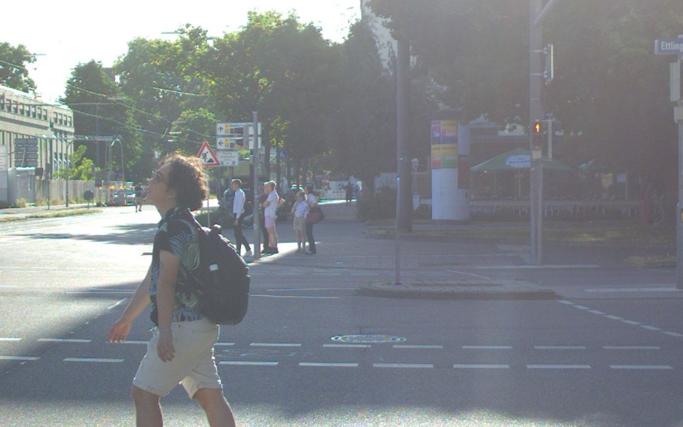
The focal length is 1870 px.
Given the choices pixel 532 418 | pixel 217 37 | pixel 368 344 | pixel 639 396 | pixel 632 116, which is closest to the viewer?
pixel 532 418

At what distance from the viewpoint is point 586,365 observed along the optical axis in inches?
664

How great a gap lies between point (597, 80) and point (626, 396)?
101ft

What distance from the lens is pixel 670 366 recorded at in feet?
55.2

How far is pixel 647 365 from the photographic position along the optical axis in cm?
1678

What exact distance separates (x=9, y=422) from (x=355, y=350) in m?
6.17

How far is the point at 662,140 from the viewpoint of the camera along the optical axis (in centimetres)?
5092

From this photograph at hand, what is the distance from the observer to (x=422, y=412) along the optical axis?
43.8 ft

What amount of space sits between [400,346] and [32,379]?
4566mm

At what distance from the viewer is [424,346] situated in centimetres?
1843

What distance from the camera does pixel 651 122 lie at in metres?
49.2

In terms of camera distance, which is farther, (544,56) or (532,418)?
(544,56)

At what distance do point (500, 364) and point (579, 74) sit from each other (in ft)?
101

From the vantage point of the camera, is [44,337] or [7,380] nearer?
[7,380]

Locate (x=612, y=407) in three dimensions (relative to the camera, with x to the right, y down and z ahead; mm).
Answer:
(2008, 1426, 13765)

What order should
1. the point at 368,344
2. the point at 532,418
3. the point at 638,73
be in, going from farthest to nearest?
1. the point at 638,73
2. the point at 368,344
3. the point at 532,418

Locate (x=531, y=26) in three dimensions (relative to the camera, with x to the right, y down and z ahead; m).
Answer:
(4.68, -4.57, 45.98)

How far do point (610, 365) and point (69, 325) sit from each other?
6367 mm

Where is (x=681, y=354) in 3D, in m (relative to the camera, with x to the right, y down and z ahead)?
(3.25, 1.34, 17.81)

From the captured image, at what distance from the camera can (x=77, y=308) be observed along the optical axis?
904 inches

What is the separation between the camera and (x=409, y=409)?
13435 millimetres

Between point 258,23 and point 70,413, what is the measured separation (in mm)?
63961

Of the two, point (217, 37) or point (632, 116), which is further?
point (217, 37)
